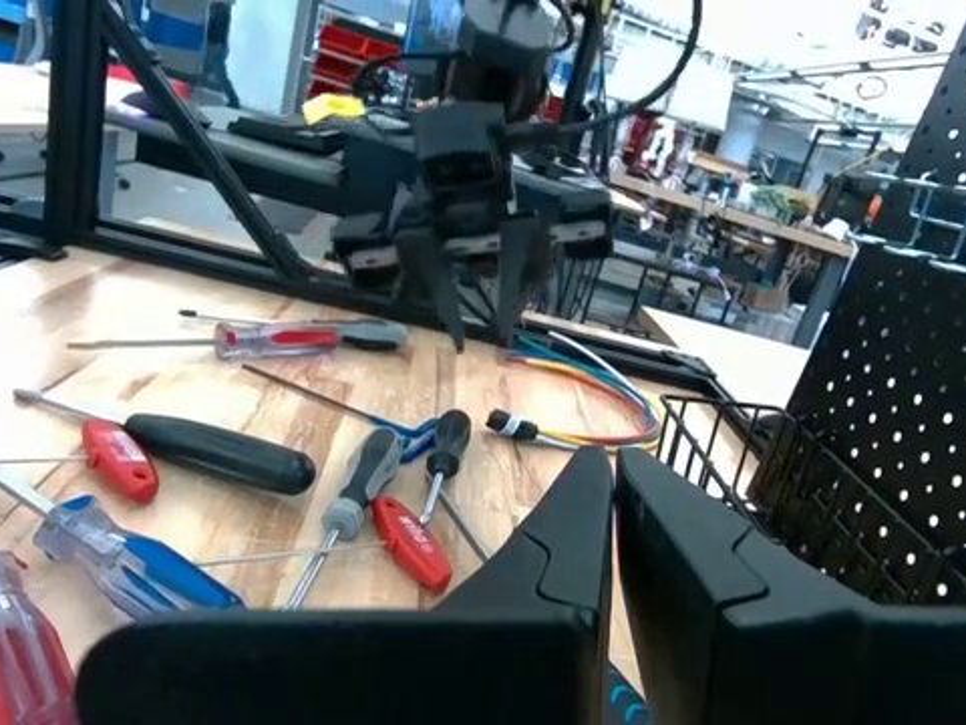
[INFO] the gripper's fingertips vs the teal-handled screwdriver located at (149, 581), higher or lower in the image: higher
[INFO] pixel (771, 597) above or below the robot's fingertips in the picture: below
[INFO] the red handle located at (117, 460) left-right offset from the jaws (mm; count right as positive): -240
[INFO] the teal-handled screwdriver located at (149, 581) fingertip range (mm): 247
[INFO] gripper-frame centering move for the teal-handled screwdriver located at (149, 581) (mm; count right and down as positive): [-178, 121]
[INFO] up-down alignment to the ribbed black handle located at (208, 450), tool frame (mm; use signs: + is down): 116
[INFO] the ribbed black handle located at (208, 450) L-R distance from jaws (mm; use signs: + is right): -205
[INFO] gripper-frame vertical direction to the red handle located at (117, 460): down
